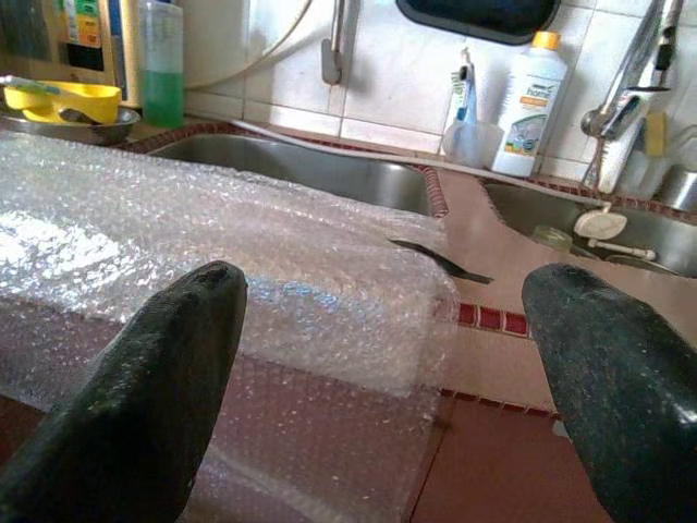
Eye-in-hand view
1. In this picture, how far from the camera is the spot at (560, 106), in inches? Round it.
The spot at (560, 106) sits about 30 inches away.
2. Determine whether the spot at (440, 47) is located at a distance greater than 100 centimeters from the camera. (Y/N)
N
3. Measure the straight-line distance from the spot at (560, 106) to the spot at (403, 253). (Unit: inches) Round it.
It's about 23 inches.
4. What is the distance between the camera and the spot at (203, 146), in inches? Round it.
I'd estimate 30 inches.
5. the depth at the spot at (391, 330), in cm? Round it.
The camera is 30 centimeters from the spot at (391, 330).
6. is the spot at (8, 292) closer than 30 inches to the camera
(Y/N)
Y
